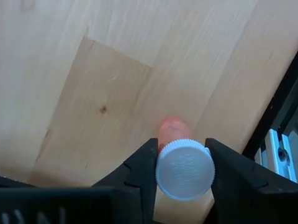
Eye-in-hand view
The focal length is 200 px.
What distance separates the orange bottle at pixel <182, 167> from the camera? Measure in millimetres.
77 mm.
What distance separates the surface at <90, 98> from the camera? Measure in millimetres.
123 mm.
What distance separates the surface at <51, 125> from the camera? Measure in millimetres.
126 mm.
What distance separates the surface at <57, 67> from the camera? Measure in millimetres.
118 mm.
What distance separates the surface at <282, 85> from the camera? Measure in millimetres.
131 mm.
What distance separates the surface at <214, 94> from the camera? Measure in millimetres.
127 mm.
